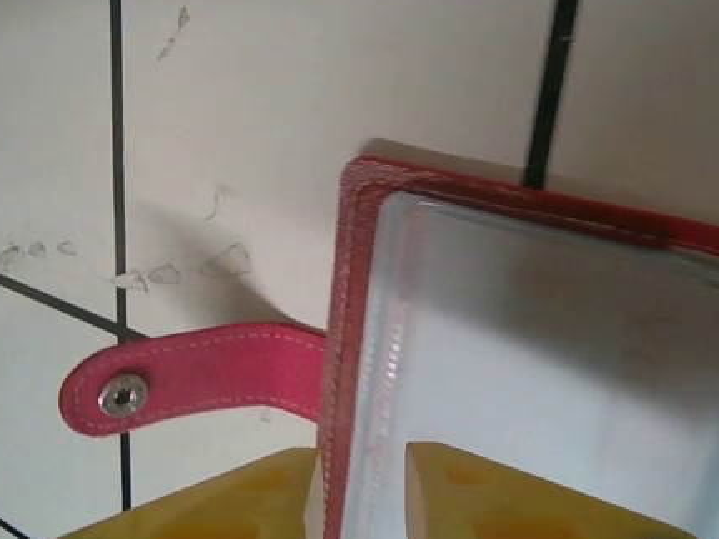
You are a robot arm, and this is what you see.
What is the depth value of the point at column 578, row 62? Use a full sentence.
Relative to the camera, the point at column 578, row 62 sits at a depth of 0.103m.

Can you tell me which is farther away, the point at column 180, row 152 or the point at column 714, row 260? Use a full sentence.
Of the point at column 180, row 152 and the point at column 714, row 260, the one farther from the camera is the point at column 180, row 152.

Estimate the distance from the camera to the point at column 576, row 425. Use a full sentence.
The point at column 576, row 425 has a depth from the camera of 0.114m.

